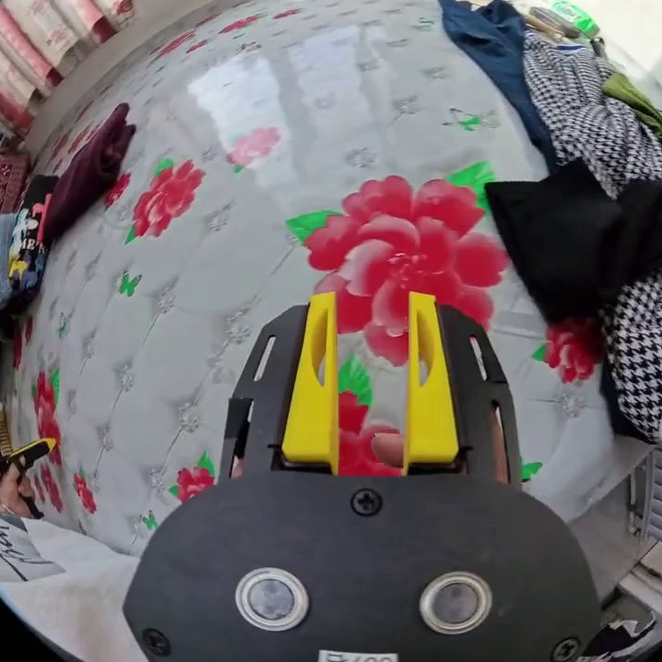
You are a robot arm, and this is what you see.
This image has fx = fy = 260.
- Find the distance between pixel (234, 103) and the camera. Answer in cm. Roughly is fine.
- 35 centimeters.
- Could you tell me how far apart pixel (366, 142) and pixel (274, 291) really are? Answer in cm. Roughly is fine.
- 23 centimeters.
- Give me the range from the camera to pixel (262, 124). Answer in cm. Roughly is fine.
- 33 centimeters.
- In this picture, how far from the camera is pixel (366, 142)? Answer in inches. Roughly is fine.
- 11 inches.
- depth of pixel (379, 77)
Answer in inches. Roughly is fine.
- 12 inches.
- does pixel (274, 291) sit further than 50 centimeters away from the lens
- No.
